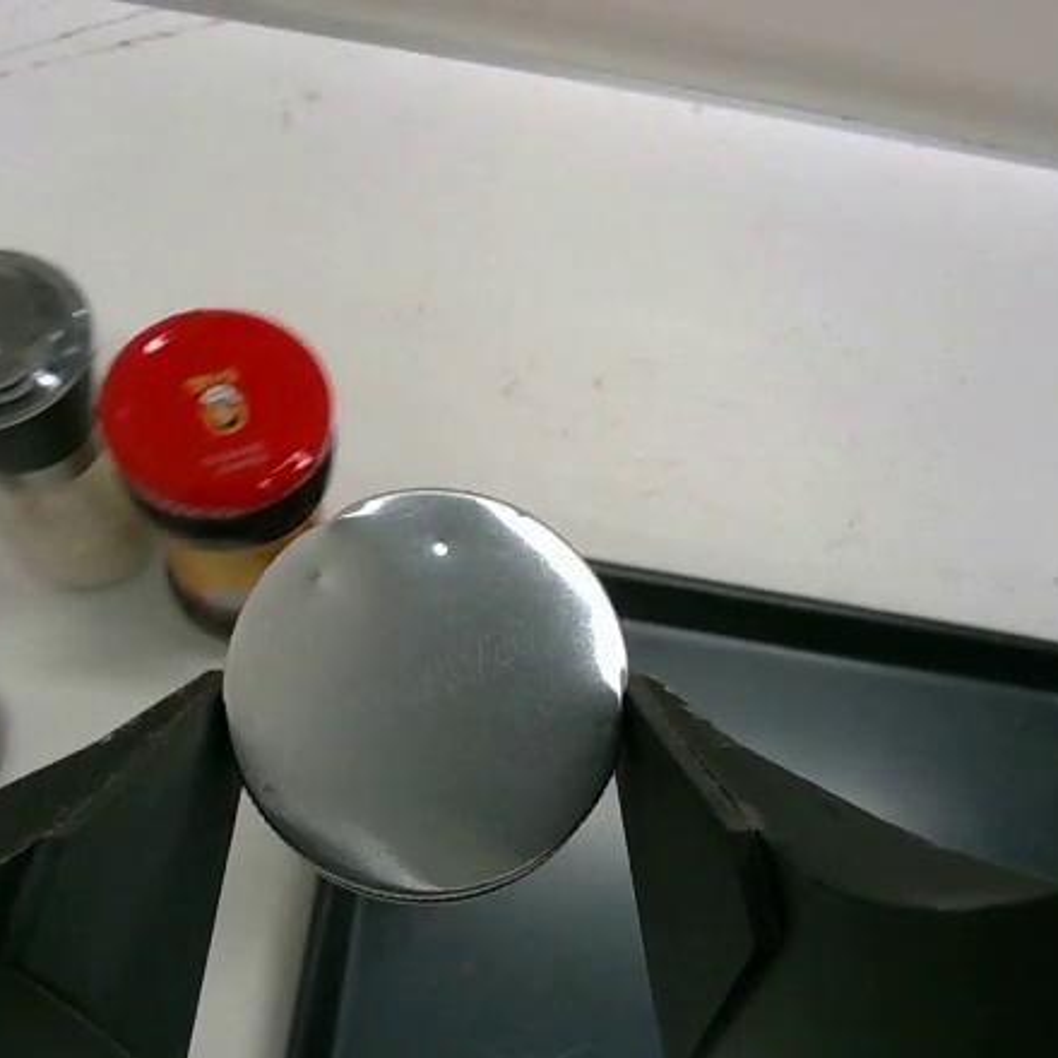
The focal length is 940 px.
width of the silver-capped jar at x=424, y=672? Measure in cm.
5.6 cm

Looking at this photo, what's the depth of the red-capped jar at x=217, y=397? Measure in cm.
26.6 cm

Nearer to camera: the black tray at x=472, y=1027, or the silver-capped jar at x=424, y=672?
the silver-capped jar

